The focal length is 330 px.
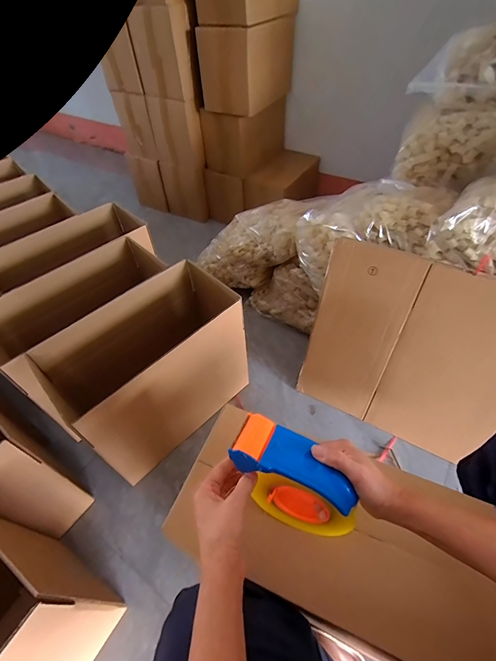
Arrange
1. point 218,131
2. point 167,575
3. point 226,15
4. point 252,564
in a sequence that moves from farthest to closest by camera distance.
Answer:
1. point 218,131
2. point 226,15
3. point 167,575
4. point 252,564

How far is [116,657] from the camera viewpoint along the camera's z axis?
63.7 cm

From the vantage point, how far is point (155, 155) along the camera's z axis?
1.48 metres

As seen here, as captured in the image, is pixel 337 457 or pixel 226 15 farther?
pixel 226 15

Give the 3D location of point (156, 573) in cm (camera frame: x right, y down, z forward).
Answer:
(-19.6, 52.0, 71.5)

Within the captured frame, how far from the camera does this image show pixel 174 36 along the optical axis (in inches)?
43.71

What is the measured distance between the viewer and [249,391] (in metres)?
0.99

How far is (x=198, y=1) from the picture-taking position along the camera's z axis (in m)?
1.04

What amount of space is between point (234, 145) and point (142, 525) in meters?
1.31

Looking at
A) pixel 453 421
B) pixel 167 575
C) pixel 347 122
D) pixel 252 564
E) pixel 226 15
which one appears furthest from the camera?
pixel 347 122

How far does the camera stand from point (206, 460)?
519mm

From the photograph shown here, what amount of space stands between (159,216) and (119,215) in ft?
1.89

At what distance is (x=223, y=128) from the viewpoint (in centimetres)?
128.3

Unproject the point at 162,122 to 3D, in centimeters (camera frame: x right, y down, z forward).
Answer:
(-34.3, -83.6, 133.8)

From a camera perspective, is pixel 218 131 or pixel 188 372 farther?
pixel 218 131

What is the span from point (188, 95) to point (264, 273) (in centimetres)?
74.0

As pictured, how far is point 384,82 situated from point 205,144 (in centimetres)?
78.6

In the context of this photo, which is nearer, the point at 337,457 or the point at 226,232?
the point at 337,457

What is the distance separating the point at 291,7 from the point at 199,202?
75.5cm

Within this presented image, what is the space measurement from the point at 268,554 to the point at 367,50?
5.700ft

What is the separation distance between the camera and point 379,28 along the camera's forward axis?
3.944 feet

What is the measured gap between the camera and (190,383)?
765 millimetres

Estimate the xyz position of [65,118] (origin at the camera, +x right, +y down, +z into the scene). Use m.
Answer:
(-1.169, -1.359, 2.139)
